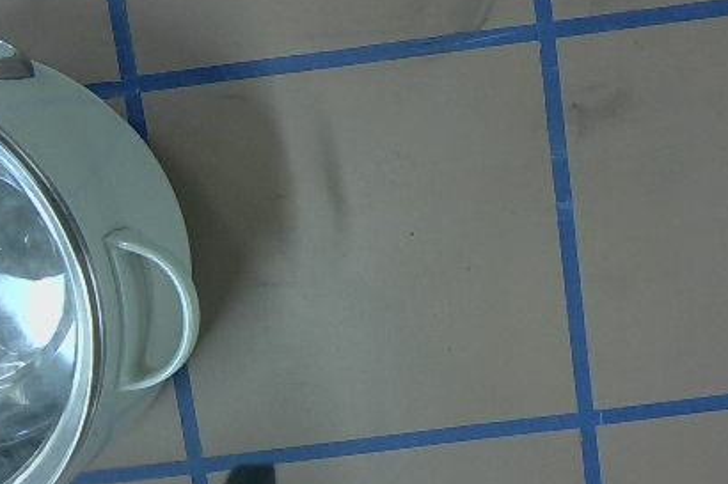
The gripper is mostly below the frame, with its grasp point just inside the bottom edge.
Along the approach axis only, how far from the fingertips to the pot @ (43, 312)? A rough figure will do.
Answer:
28cm
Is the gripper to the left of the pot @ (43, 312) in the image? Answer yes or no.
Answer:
no
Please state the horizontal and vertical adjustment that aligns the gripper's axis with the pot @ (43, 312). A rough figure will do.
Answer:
24cm to the left / 4cm down
